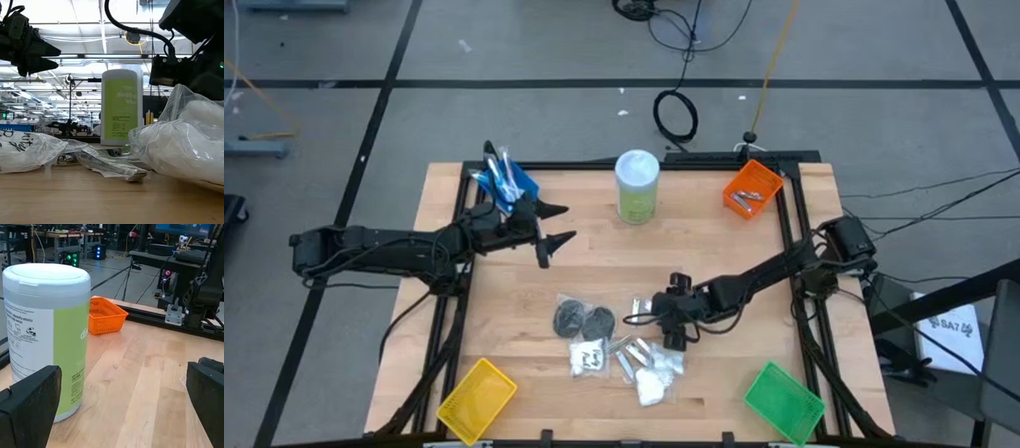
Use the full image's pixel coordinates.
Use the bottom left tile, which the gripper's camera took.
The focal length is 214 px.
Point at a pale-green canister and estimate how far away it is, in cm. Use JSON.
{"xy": [46, 336], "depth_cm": 24.7}
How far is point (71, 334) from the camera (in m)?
0.260
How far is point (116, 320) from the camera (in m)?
0.586
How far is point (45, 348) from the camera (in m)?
0.253
